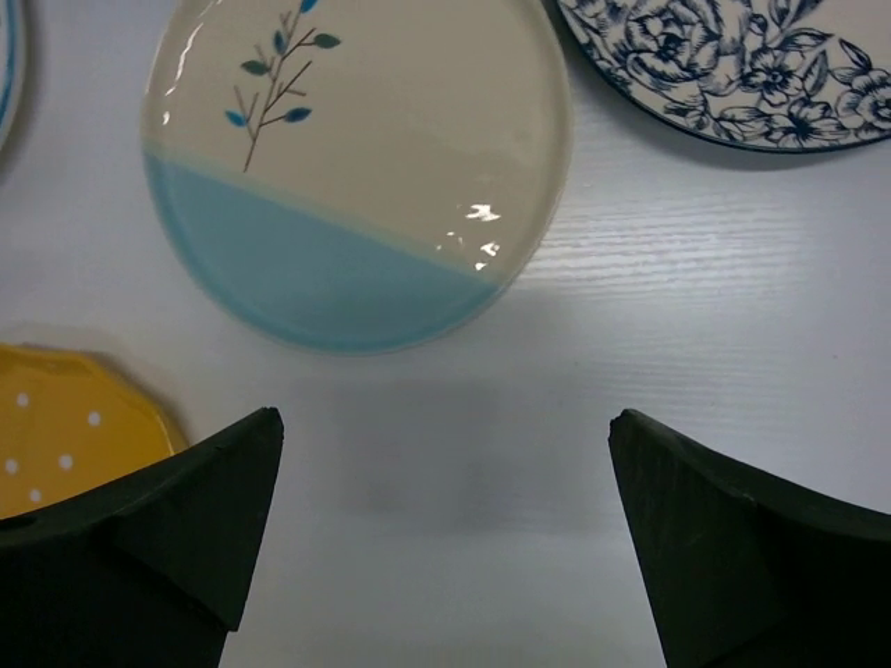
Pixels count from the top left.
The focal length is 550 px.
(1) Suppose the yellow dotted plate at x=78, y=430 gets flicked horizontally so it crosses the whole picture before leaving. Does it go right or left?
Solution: right
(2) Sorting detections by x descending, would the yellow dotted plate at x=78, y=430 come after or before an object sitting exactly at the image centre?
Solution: after
